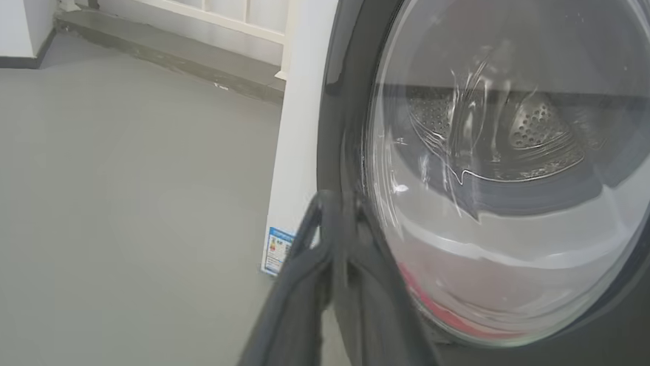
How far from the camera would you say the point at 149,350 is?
56.9 cm.
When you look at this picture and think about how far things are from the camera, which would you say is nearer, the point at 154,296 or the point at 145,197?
The point at 154,296.
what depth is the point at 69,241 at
69.0 cm.
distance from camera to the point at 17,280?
60.4 cm.
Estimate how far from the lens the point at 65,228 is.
71.1 cm.
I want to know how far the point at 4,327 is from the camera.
54.4 cm.
